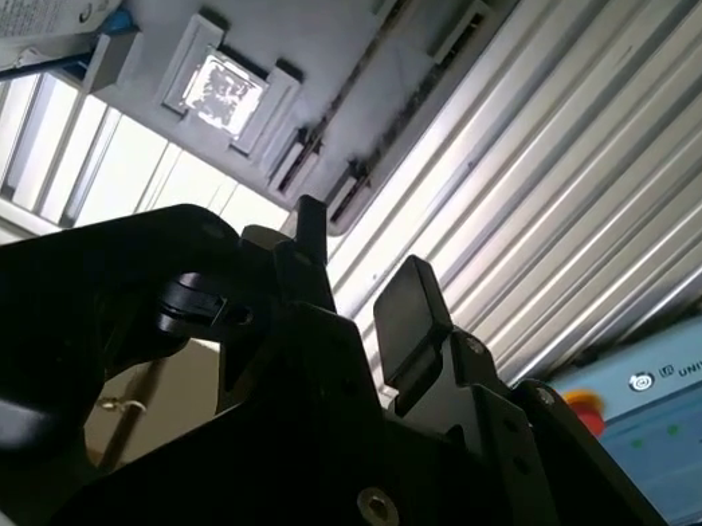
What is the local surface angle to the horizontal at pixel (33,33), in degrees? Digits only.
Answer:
86
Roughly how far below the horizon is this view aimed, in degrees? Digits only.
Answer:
61
